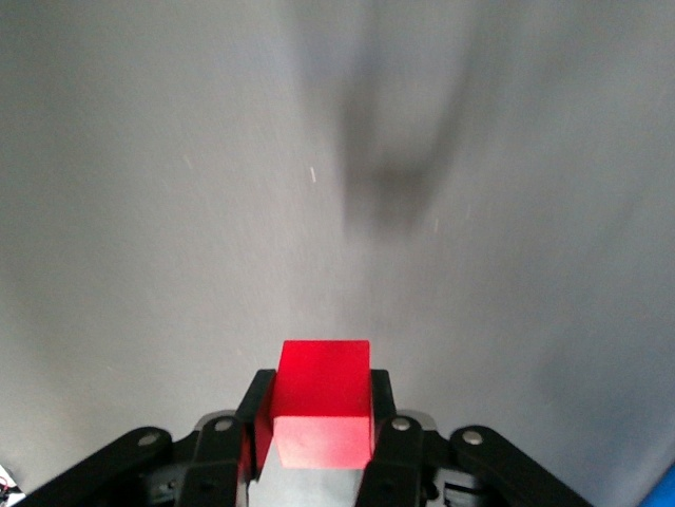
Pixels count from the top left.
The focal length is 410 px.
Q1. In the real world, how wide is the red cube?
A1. About 3.4 centimetres across.

